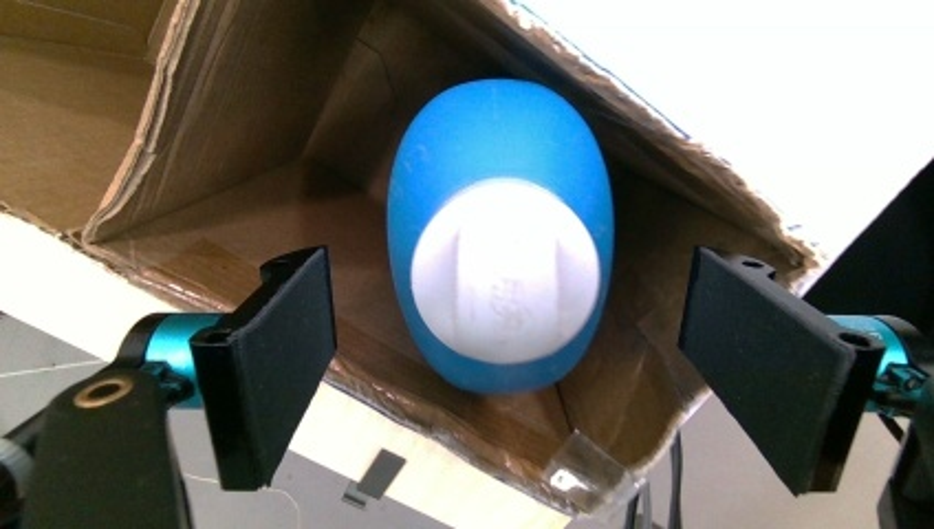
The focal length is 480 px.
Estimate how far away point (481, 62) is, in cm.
22.6
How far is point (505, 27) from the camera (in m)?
0.102
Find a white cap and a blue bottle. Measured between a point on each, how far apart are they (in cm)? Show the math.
White cap: pixel (503, 258), depth ≈ 7.5 cm
Blue bottle: pixel (501, 206), depth ≈ 7.4 cm
Gap in the image plane ≈ 0.8 cm
Depth gap = 7.5 − 7.4 = 0.1 cm
Total distance = √(gap in the image plane² + depth gap²) = √(0.8² + 0.1²) = 0.8 cm
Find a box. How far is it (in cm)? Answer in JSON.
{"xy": [199, 157], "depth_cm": 13.5}
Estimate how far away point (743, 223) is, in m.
0.122
